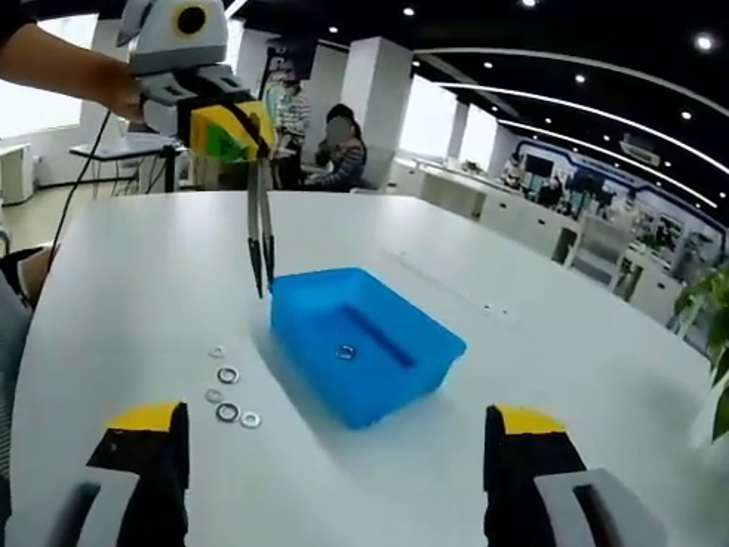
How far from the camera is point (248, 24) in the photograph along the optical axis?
322.3 cm

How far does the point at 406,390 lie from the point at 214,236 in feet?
1.390

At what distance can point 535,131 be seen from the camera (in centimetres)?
552.5

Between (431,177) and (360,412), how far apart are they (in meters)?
3.220

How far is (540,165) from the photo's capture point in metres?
4.581

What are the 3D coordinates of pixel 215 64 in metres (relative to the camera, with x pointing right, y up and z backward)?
(-0.118, 0.171, -0.192)

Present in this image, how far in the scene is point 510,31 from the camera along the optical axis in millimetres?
2479

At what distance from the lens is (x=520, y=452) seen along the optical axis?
102mm

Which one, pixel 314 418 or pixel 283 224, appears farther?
pixel 283 224

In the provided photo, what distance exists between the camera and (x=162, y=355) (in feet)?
0.766

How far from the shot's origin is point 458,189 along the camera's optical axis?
325.3 centimetres

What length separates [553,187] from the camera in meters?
4.498

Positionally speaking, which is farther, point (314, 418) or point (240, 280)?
point (240, 280)

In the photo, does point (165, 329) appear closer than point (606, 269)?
Yes

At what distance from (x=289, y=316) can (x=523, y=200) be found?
103.05 inches

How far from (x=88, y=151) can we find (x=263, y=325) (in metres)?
0.793

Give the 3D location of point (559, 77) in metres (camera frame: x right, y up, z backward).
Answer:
(2.797, 2.676, -3.104)

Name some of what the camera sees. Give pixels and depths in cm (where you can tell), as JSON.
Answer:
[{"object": "table washers", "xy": [215, 396], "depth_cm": 21.5}, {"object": "container", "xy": [383, 396], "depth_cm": 21.1}, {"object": "tweezers", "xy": [261, 223]}]
